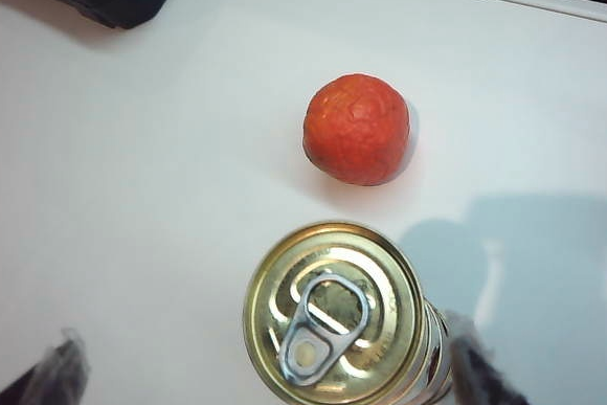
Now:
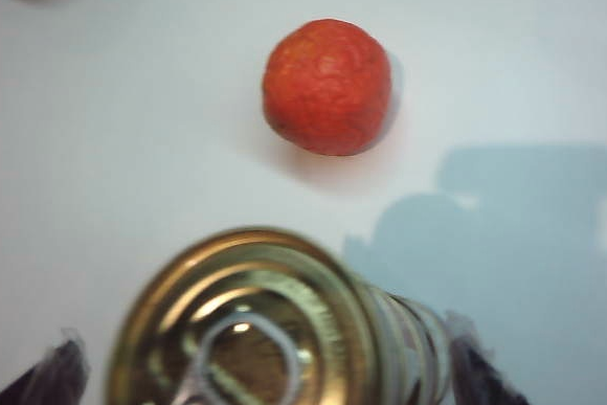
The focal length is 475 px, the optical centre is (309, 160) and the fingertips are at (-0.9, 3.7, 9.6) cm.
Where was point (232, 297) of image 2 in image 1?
[321, 264]
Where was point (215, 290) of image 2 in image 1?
[309, 260]
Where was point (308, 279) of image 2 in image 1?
[371, 254]
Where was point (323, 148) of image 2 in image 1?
[354, 178]
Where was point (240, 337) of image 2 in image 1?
[327, 289]
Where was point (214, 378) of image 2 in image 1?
[312, 313]
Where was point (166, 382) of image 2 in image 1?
[280, 316]
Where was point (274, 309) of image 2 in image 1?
[349, 273]
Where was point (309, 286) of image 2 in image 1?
[372, 258]
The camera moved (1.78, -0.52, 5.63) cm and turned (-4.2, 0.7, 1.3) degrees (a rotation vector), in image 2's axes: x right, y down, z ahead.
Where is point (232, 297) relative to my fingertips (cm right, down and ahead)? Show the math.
Same point in image 1: (321, 264)
Lens distortion: small
Without the rotation = (321, 264) rotated by (4.2, -0.7, -1.3) degrees = (317, 228)
Shift in x = 317 - 232 = 85 px
Pixels from centre = 317 - 309 = 8 px
Depth = (focal length * move right - pixels from centre * move ahead) / shift = (475 * 1.78 - 8 * 5.63) / 85 = (845.5 - 45.04) / 85 = 800.46 / 85 = 9.4 cm
Right of the camera = (x - centre x) * depth / focal length = (232 - 309) * 9.4 / 475 = -1.5 cm
Down from the camera = (y - centre y) * depth / focal length = (297 - 160) * 9.4 / 475 = 2.7 cm
From the fingertips = (right, down, depth) - fingertips = (-1.5, 2.7, 9.4) - (-0.9, 3.7, 9.6) = (-0.6, -1.0, -0.2) cm
Is that point where the fingertips would close? yes
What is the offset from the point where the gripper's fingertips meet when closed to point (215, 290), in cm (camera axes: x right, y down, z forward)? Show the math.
Same point in image 1: (309, 260)
Lens distortion: small
Without the rotation = (309, 260) rotated by (4.2, -0.7, -1.3) degrees = (305, 224)
Shift in x = 305 - 215 = 90 px
Pixels from centre = 305 - 309 = -4 px
Depth = (focal length * move right - pixels from centre * move ahead) / shift = (475 * 1.78 - (-4) * 5.63) / 90 = (845.5 - (-22.52)) / 90 = 868.02 / 90 = 9.6 cm
Right of the camera = (x - centre x) * depth / focal length = (215 - 309) * 9.6 / 475 = -1.9 cm
Down from the camera = (y - centre y) * depth / focal length = (290 - 160) * 9.6 / 475 = 2.6 cm
From the fingertips = (right, down, depth) - fingertips = (-1.9, 2.6, 9.6) - (-0.9, 3.7, 9.6) = (-1.0, -1.1, 0.0) cm
Is that point where the fingertips would close? maybe
